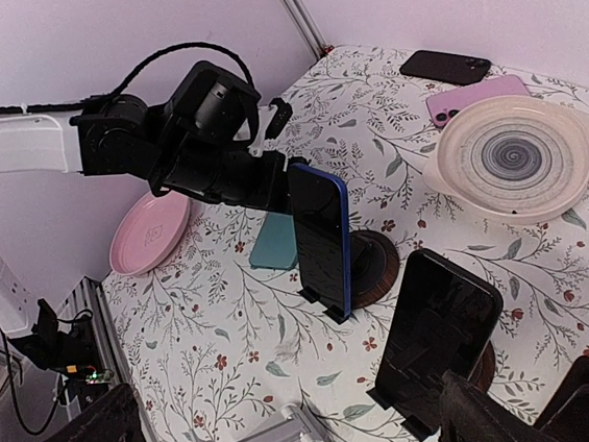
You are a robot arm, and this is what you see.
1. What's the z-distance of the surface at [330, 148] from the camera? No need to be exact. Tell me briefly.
The surface at [330, 148] lies at roughly 52cm from the camera.
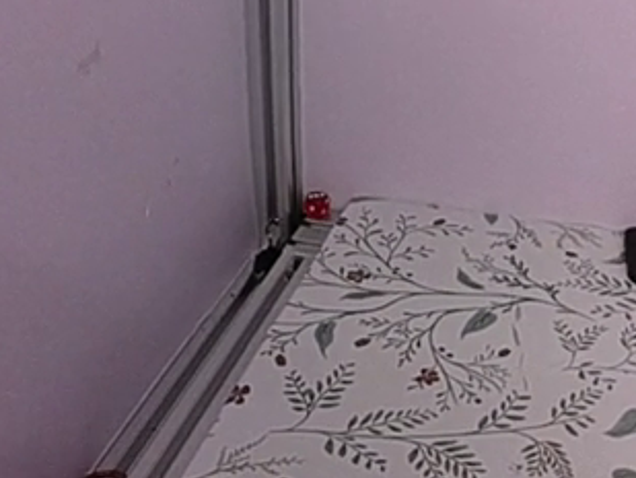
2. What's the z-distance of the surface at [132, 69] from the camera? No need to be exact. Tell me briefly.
The surface at [132, 69] lies at roughly 38cm from the camera.
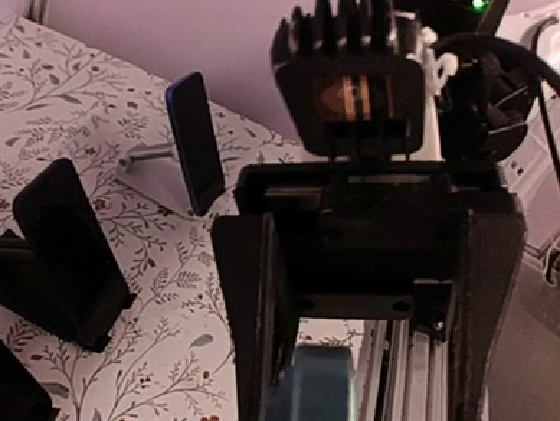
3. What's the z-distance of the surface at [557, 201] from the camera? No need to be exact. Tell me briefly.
The surface at [557, 201] lies at roughly 74cm from the camera.
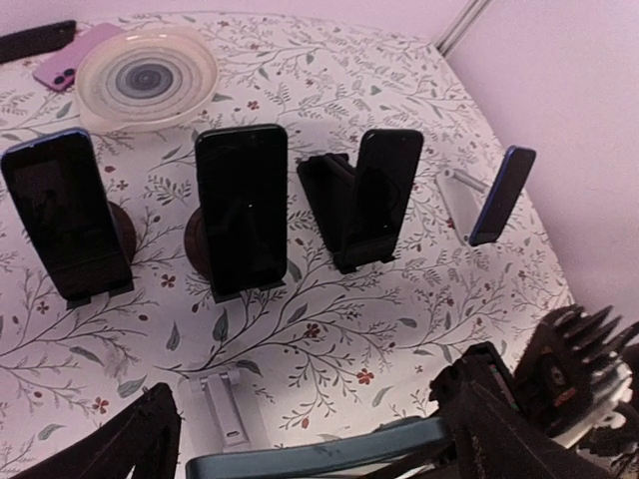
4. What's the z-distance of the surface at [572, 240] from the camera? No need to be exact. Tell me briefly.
The surface at [572, 240] lies at roughly 54cm from the camera.
